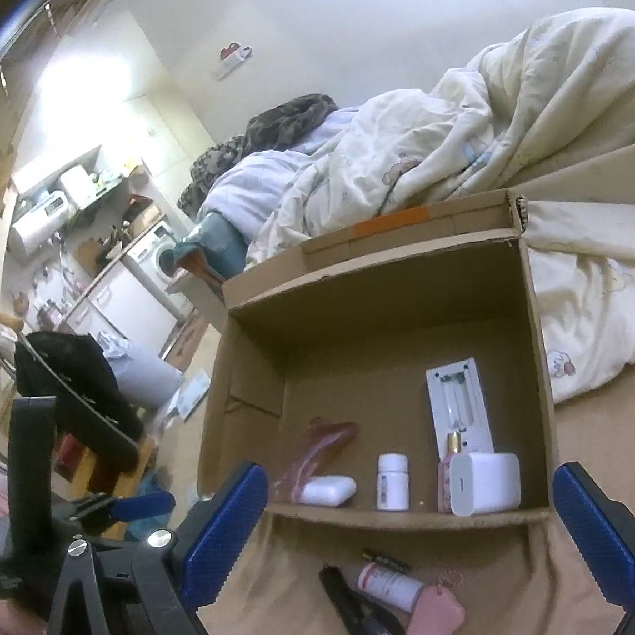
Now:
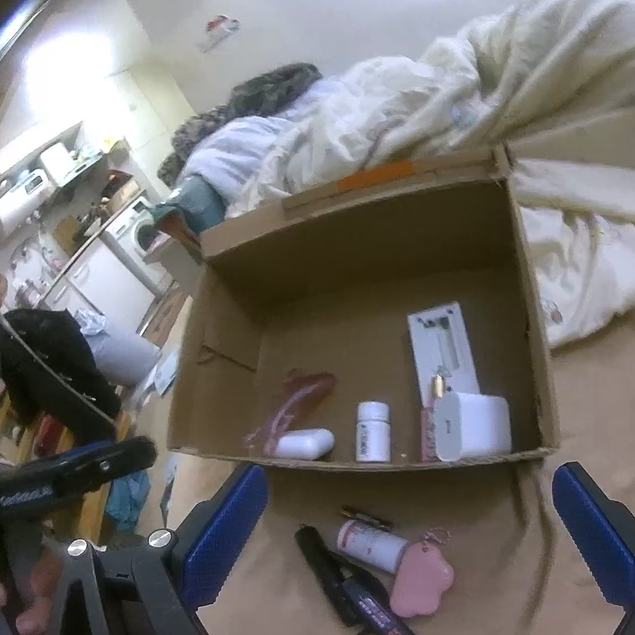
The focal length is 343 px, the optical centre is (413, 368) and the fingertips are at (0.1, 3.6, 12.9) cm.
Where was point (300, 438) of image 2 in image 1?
[323, 486]
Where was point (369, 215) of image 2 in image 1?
[385, 272]
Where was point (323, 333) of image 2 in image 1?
[345, 383]
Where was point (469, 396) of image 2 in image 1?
[481, 456]
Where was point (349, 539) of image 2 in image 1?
[369, 580]
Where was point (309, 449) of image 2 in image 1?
[332, 496]
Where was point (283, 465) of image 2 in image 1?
[308, 514]
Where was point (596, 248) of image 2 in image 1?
[609, 295]
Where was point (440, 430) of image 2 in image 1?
[454, 485]
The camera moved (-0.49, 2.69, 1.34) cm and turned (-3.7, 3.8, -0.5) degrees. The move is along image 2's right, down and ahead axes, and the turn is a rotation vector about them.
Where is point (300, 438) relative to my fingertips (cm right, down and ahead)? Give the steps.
In image 1: (323, 486)
Lens distortion: too large to triangulate
Depth: about 26.2 cm
Right of the camera: about -9.1 cm
Down from the camera: about 5.7 cm
From the fingertips = (right, down, depth) - fingertips = (-9.1, 5.7, 26.2) - (0.1, 3.6, 12.9) = (-9.2, 2.1, 13.3) cm
Is that point where the fingertips would close? no
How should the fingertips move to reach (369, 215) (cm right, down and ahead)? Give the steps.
In image 1: (385, 272)
Lens distortion: too large to triangulate
Depth: about 24.4 cm
Right of the camera: about -3.4 cm
Down from the camera: about -11.8 cm
From the fingertips = (right, down, depth) - fingertips = (-3.4, -11.8, 24.4) - (0.1, 3.6, 12.9) = (-3.5, -15.4, 11.5) cm
Is that point where the fingertips would close? no
